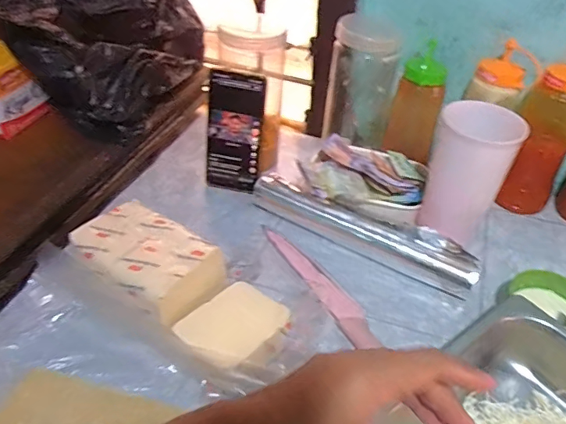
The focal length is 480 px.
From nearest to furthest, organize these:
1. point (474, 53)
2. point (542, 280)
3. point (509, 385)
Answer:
point (509, 385), point (542, 280), point (474, 53)

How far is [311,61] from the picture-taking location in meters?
0.852

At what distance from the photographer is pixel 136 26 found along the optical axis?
704 millimetres

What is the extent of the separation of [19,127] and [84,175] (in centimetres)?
13.1

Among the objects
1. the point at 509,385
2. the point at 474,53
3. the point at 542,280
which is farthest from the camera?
the point at 474,53

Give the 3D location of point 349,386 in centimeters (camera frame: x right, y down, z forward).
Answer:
(3.3, 8.7, 23.7)

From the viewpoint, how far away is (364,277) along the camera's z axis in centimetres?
59.1

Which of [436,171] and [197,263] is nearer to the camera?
[197,263]

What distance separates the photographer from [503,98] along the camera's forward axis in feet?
2.042

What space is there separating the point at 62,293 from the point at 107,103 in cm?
24.2

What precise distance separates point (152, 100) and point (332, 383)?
54.0 centimetres

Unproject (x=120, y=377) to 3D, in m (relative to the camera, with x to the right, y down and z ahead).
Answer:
(-0.155, 0.159, 0.472)

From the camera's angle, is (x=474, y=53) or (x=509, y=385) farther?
(x=474, y=53)

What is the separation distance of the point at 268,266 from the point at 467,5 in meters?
0.437

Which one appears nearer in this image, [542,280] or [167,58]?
[542,280]

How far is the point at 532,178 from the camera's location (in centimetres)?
66.6

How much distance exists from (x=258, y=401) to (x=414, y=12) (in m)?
0.584

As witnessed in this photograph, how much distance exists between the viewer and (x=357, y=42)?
0.633 metres

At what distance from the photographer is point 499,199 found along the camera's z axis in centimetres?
69.4

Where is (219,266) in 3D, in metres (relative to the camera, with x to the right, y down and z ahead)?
(-0.067, 0.058, 0.519)

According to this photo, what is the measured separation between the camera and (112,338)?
0.489m

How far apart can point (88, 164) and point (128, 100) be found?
0.099 m

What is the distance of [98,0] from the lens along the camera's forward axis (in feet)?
2.179
